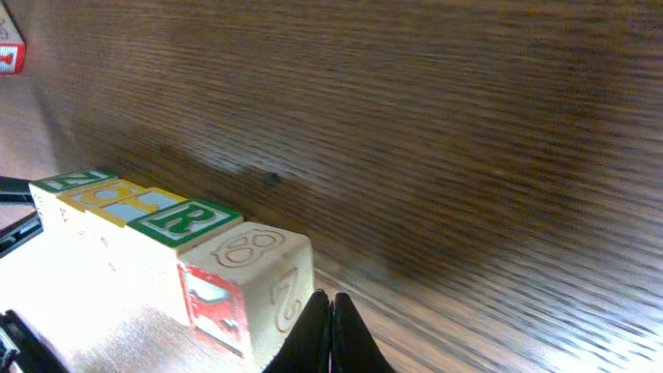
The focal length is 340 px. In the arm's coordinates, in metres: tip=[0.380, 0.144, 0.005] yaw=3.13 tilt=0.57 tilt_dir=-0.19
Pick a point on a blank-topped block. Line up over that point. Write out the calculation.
Blank-topped block: pixel (247, 270)
Where the gripper would land: (351, 284)
Gap right in the picture ≈ -0.019 m
Gap up in the picture ≈ 0.011 m
Picture right, in the arm's axes = (cos(yaw), sin(yaw)) = (cos(3.13), sin(3.13)) = (-1.000, 0.012)
Picture up, in the arm's axes = (-sin(yaw), cos(yaw)) = (-0.012, -1.000)
Move = gap right × picture right + gap up × picture up = -0.019 × (-1.000, 0.012) + 0.011 × (-0.012, -1.000) = (0.019, -0.011) m
New position = tip + move = (0.380, 0.144) + (0.019, -0.011) = (0.399, 0.133) m
Distance to move = √(0.019² + (-0.011)²) = 0.022 m
Lined up already (within 0.02 m)? 0.022 ≥ 0.02, so no
